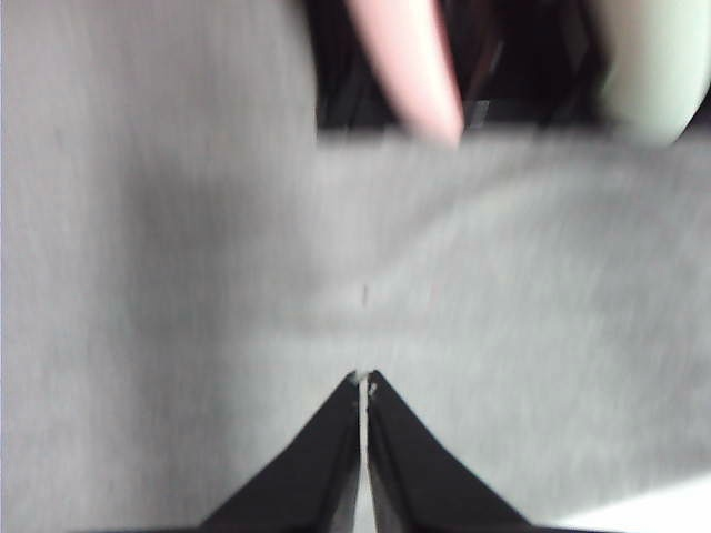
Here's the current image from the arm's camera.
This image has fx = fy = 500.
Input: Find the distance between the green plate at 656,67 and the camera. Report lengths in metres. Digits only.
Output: 0.247
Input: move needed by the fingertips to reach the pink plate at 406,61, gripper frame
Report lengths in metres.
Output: right: 0.017 / up: 0.077 / forward: 0.123
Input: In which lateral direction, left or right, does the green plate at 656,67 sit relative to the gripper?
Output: right
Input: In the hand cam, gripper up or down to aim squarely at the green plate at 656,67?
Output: up
